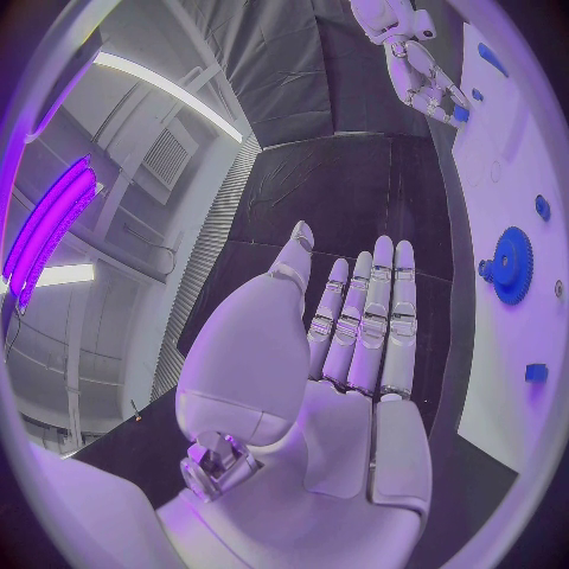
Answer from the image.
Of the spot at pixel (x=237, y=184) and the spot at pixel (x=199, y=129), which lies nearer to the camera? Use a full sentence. Between the spot at pixel (x=237, y=184) and the spot at pixel (x=199, y=129), the one that comes first in depth is the spot at pixel (x=237, y=184).
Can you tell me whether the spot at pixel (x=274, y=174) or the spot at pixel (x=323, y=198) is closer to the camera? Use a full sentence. Between the spot at pixel (x=323, y=198) and the spot at pixel (x=274, y=174), the nearer to the camera turns out to be the spot at pixel (x=323, y=198).
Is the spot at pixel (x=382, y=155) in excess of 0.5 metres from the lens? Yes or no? yes
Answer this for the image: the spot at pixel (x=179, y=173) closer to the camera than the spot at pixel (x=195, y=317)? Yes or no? no
